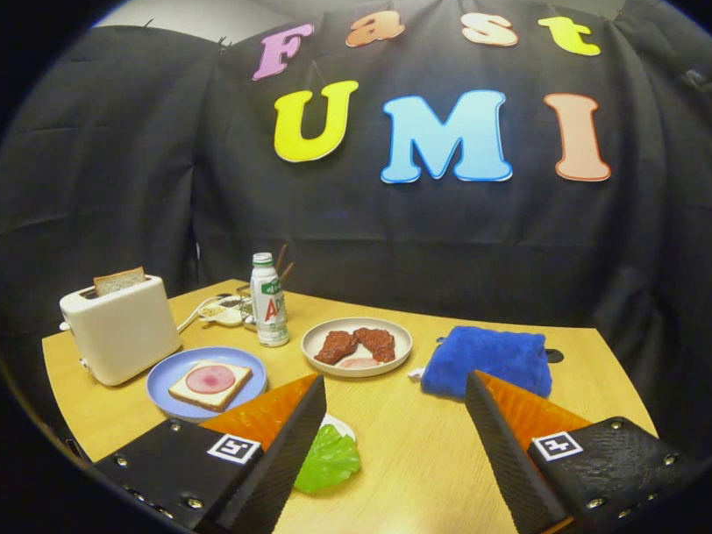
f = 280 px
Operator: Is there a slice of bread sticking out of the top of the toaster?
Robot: Yes, there is.
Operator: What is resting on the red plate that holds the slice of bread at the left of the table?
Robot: The plate is blue, not red; the bread has a round pink slice on it.
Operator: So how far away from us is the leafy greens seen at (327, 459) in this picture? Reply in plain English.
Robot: 9.1 inches, roughly.
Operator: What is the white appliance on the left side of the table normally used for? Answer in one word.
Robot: Toasting
